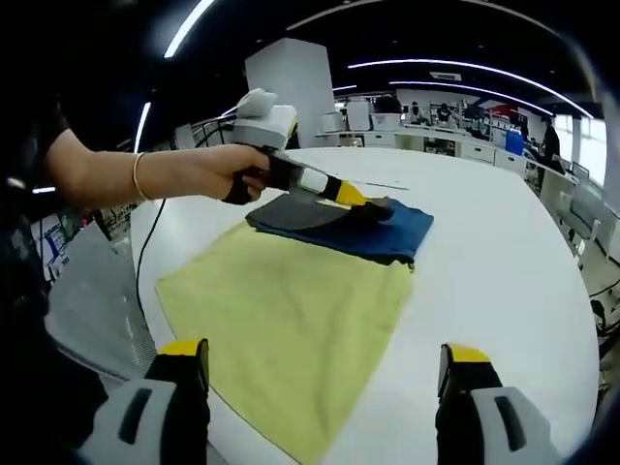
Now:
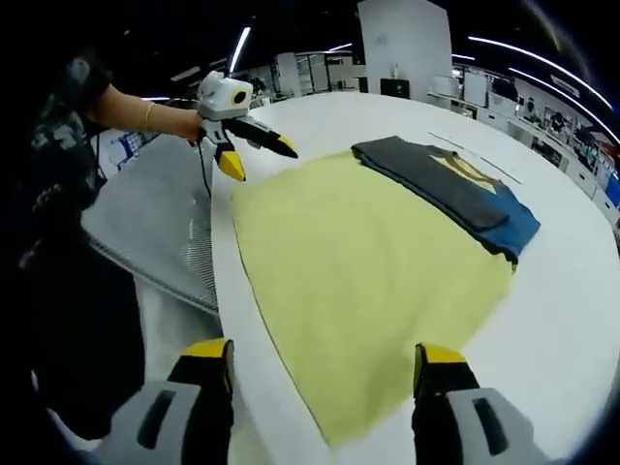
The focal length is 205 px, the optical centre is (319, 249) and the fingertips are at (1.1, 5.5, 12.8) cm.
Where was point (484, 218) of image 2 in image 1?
[373, 238]
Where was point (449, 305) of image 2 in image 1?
[357, 323]
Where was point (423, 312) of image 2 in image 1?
[335, 337]
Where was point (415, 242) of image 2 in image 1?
[312, 284]
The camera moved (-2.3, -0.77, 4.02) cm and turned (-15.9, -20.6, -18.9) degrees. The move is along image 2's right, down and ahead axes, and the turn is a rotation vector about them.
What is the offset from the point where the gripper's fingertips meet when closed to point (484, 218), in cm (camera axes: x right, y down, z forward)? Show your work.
Match in image 1: (373, 238)
Lens distortion: too large to triangulate
Estimated depth ~ 20.1 cm
Right of the camera ~ 21.5 cm
Down from the camera ~ -4.1 cm
Offset = (right, down, depth) - fingertips = (21.5, -4.1, 20.1) - (1.1, 5.5, 12.8) = (20.4, -9.6, 7.3) cm
Between the fingers? no
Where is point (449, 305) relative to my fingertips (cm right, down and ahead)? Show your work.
Match in image 1: (357, 323)
Lens distortion: too large to triangulate
Estimated depth ~ 14.5 cm
Right of the camera ~ 11.1 cm
Down from the camera ~ 4.8 cm
Offset = (right, down, depth) - fingertips = (11.1, 4.8, 14.5) - (1.1, 5.5, 12.8) = (10.0, -0.7, 1.7) cm
Between the fingers? no
